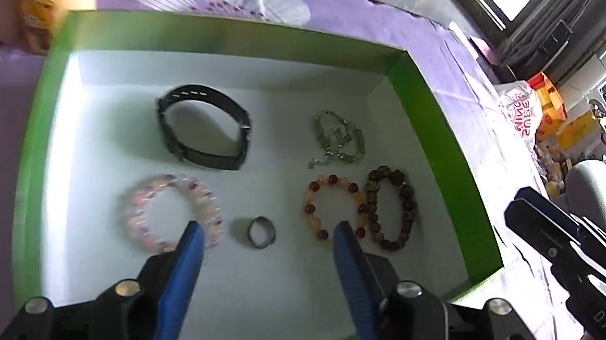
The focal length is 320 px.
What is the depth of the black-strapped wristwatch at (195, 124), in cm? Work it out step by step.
True span ≈ 6.2 cm
Opposite edges: (158, 120), (250, 132)
Span in pixels = √((250 − 158)² + (132 − 120)²) = 93 px
Distance from the camera = focal length × true span ÷ span in pixels = 320 × 6.2 ÷ 93 = 21.3 cm
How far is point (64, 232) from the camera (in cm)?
16.1
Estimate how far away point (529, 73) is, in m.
1.547
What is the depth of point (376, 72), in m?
0.280
